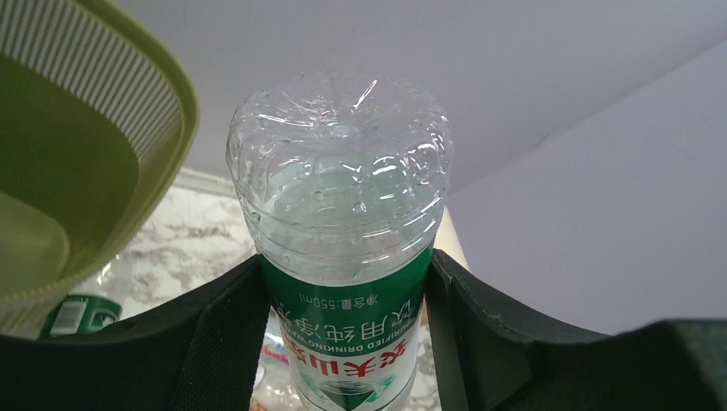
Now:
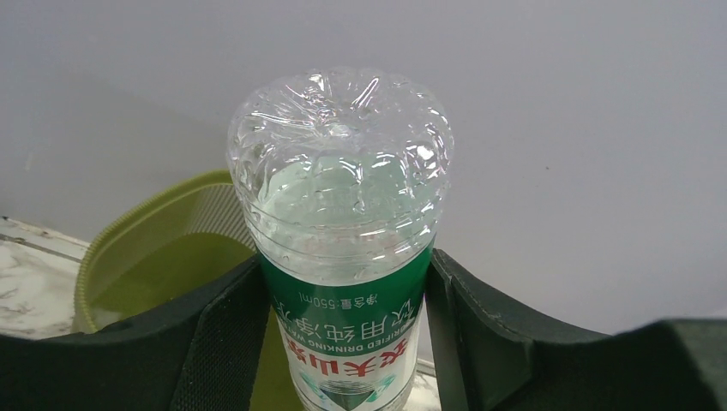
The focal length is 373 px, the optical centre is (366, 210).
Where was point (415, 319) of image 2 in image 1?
moved
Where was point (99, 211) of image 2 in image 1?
out of view
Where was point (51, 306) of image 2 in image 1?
out of view
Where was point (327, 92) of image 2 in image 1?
moved
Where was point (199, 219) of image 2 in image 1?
out of view
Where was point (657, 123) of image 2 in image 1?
out of view
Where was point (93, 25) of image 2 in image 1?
out of view
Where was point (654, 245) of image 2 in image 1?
[534, 47]
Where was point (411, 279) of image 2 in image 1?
on the gripper
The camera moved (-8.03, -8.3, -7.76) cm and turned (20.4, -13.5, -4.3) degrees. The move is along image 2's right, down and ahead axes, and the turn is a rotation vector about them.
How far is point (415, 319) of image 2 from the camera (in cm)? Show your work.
Same point in image 1: it moved, so can't triangulate
Depth by eye ≈ 13.1 cm
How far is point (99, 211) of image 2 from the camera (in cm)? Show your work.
Same point in image 1: out of view, so can't triangulate
Depth by eye ≈ 51.3 cm
